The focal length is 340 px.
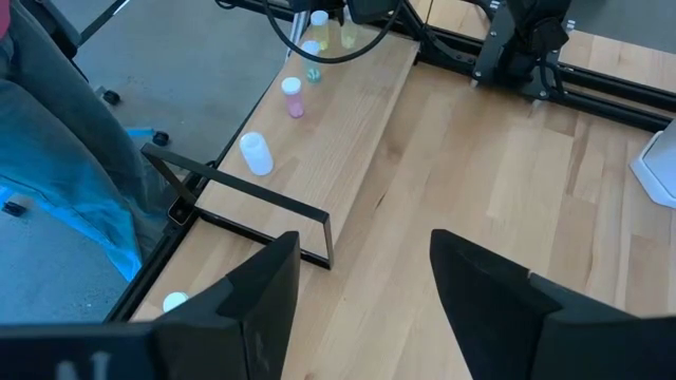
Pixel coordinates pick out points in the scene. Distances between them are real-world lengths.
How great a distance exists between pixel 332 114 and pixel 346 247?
0.201 m

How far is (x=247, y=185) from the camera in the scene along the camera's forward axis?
0.313m

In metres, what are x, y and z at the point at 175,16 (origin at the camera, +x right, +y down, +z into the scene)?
(-0.970, -1.027, 2.024)

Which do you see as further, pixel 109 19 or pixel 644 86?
pixel 109 19

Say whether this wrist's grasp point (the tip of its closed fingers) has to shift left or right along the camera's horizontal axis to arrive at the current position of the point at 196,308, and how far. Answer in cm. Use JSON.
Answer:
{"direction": "left", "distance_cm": 3.5}

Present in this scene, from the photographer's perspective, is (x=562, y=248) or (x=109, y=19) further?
(x=109, y=19)

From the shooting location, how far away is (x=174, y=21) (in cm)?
200.4

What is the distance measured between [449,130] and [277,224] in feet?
1.042

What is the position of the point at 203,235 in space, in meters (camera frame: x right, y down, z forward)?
(-0.192, 0.070, 0.487)

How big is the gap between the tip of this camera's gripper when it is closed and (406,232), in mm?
384

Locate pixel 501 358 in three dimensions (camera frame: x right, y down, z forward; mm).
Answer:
(35, 36, 71)

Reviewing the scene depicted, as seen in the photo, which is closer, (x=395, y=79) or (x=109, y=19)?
(x=395, y=79)

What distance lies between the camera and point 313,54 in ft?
1.641

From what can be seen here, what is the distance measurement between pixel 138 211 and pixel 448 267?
123.4 centimetres

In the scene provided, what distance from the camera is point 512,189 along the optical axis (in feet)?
1.654

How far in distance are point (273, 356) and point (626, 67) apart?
789 millimetres

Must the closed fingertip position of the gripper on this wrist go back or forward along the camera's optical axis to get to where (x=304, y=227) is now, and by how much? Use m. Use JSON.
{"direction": "forward", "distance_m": 0.329}

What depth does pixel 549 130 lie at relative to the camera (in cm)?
55.0

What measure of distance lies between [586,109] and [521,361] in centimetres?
64.3

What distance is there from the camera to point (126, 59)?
73.45 inches

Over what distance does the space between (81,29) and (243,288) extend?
2.634 meters

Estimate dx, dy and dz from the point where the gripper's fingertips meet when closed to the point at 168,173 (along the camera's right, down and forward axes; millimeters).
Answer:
(-202, -34, 275)

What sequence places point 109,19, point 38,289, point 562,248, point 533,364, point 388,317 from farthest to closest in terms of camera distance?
point 109,19 → point 38,289 → point 562,248 → point 388,317 → point 533,364

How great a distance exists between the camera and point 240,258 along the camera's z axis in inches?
18.56

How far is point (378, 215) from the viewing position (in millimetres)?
493

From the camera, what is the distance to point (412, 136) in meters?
0.552

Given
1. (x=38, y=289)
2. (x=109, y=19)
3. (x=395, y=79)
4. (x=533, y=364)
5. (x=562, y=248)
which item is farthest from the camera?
(x=109, y=19)
